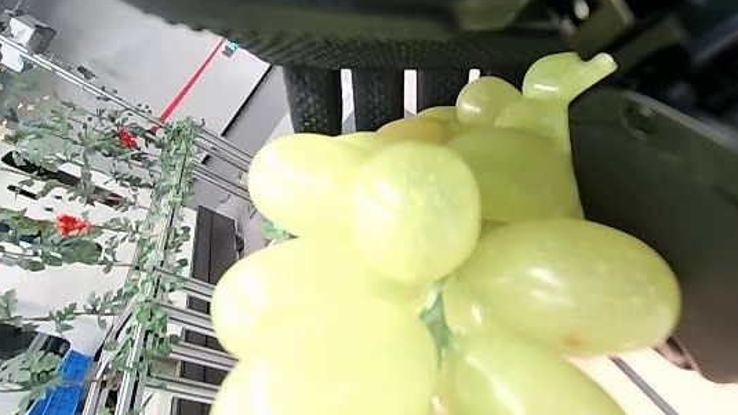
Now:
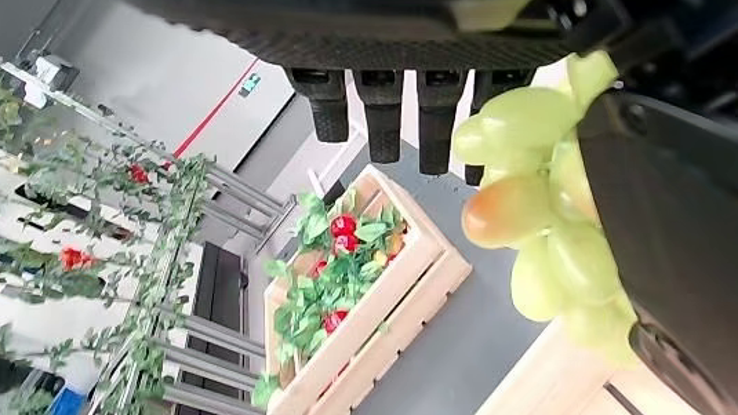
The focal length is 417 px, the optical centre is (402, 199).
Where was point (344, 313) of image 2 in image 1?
hidden
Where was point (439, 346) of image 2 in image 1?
hidden
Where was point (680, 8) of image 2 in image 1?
on the gripper
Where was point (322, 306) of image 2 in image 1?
hidden
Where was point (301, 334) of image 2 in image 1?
hidden
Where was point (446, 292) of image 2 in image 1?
hidden
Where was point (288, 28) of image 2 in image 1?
on the gripper
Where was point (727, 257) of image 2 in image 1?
on the gripper
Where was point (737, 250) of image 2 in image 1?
on the gripper
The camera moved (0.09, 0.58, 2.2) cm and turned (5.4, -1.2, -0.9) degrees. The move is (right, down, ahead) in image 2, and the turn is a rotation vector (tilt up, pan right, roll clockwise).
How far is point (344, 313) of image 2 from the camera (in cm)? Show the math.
In image 1: hidden, so can't triangulate
Depth ≈ 78.1 cm
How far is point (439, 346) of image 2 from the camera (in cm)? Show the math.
In image 1: hidden, so can't triangulate
Depth ≈ 69.2 cm
